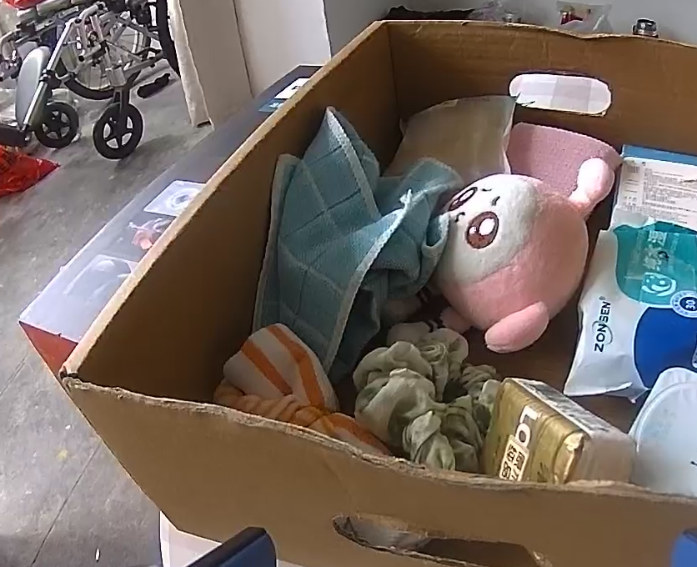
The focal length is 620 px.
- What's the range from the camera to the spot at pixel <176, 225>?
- Around 0.283m
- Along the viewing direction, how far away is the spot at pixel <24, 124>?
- Around 1.458m
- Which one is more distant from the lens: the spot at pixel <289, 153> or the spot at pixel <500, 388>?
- The spot at pixel <289, 153>
